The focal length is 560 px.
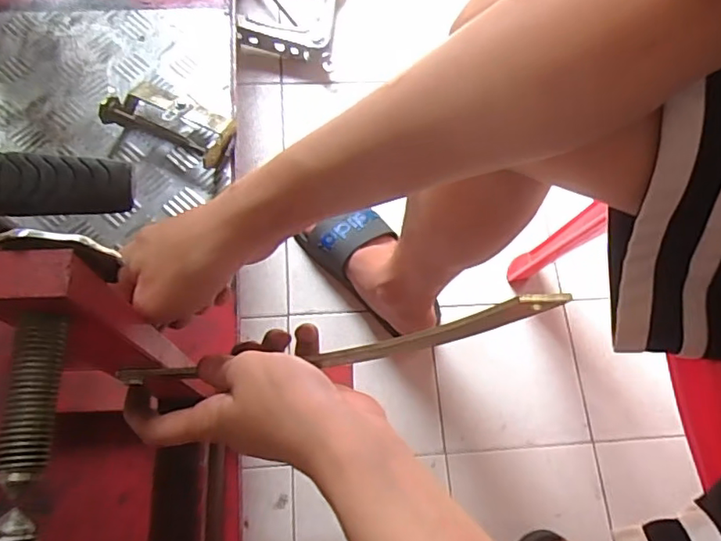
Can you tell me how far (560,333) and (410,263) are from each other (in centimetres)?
31.9

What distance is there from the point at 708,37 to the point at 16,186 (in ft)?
1.334

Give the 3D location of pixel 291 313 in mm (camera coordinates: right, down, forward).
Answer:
(-97, 59, 784)

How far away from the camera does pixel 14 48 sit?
2.249 ft

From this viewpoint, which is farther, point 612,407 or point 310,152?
point 612,407

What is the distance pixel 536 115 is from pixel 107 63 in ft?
1.991

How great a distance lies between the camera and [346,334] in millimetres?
780

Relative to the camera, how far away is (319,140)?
288 millimetres

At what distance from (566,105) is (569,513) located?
0.614 metres

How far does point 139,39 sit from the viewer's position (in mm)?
703

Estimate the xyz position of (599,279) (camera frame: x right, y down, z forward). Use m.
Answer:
(0.347, 0.013, 0.816)

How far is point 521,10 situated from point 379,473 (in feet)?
0.713

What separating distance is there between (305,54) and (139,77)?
300mm

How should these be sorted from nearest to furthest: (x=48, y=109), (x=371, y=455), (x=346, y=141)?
(x=371, y=455) < (x=346, y=141) < (x=48, y=109)

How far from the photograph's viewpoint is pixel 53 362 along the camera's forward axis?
226 millimetres

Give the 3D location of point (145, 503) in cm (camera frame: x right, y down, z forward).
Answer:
(-19.8, 21.5, 51.8)

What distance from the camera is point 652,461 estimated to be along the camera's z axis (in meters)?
0.742

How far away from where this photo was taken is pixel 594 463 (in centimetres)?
74.1

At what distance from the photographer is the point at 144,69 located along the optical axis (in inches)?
27.40

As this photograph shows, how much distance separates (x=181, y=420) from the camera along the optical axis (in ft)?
1.035

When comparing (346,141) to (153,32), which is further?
(153,32)

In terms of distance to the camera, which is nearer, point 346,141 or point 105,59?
point 346,141

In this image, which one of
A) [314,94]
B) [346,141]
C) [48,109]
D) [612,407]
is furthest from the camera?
[314,94]
